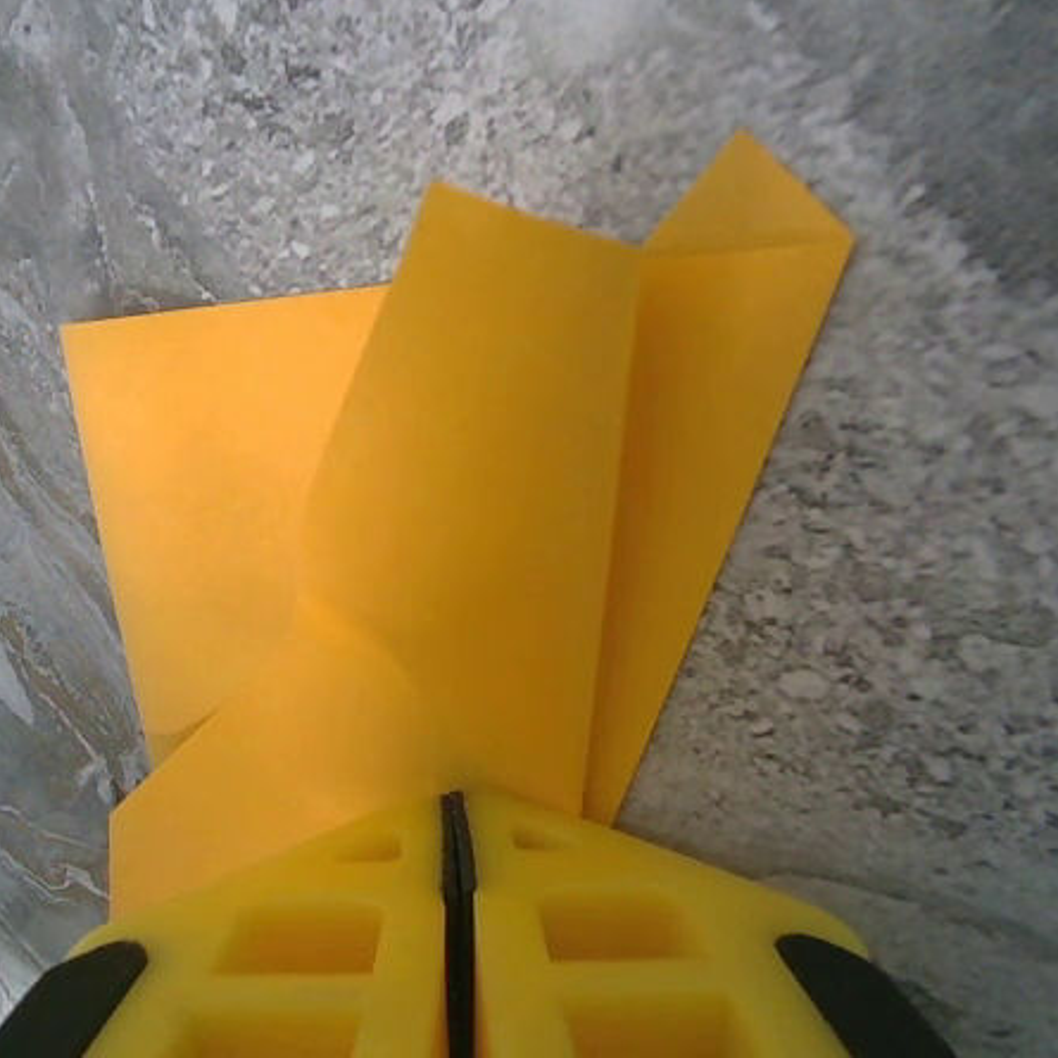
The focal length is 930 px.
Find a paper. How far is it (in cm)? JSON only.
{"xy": [419, 517], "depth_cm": 8.2}
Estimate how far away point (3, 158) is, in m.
0.105
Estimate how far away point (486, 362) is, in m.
0.075
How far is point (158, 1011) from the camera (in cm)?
5.7
